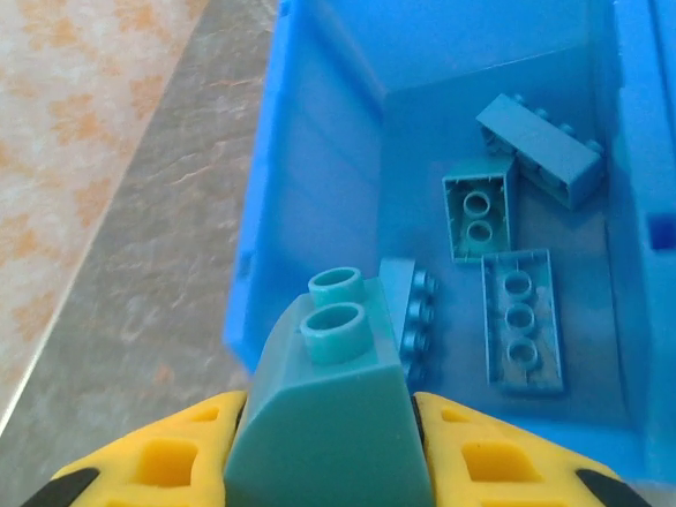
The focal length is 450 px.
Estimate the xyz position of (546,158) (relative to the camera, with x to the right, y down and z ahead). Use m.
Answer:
(0.100, -0.046, 0.216)

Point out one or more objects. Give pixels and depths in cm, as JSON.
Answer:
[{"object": "light blue lego", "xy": [332, 420], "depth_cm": 5.9}]

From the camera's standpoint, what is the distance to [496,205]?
0.756 feet

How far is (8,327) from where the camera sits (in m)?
0.480

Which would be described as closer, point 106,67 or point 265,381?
point 265,381

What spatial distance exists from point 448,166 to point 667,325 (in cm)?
18.1

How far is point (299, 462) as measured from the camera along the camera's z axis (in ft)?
0.197

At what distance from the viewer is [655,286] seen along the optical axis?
0.114m

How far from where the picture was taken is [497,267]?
0.735 feet

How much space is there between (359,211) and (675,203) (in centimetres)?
16.9

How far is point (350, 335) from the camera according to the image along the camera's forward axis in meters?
0.061

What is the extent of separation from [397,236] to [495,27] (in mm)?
130

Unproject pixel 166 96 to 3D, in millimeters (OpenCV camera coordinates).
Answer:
(-178, -163, 462)

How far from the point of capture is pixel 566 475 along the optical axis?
0.202 feet

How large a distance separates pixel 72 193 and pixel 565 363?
50.7cm

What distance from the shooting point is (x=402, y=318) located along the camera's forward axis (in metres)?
0.226

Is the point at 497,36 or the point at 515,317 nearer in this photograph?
the point at 515,317

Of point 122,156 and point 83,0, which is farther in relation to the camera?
point 122,156
